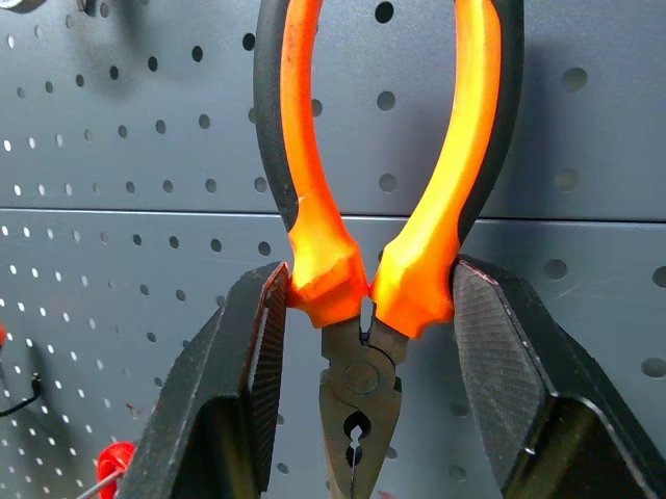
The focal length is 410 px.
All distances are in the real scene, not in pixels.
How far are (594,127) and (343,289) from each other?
0.080 m

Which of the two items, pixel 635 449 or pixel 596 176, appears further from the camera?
pixel 596 176

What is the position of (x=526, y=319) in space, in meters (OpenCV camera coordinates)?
(0.033, 0.012, 0.068)

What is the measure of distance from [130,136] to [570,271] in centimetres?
18.0

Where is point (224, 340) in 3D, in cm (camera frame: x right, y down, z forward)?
(-1.7, 1.5, 6.9)

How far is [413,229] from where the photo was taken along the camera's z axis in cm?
8.8

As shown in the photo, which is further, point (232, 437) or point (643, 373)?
point (643, 373)

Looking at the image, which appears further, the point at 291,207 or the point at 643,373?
the point at 643,373

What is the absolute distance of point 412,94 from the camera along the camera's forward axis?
12.5 cm

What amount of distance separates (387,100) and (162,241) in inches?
4.66

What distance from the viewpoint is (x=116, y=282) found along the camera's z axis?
0.209m

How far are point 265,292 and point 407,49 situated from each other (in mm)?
89

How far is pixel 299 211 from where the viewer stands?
0.086 m

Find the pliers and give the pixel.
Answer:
(368, 312)

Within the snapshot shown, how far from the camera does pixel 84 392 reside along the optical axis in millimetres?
247

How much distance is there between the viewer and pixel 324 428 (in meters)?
0.100

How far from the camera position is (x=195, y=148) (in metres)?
0.166

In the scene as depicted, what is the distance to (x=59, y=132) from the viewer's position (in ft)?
0.669
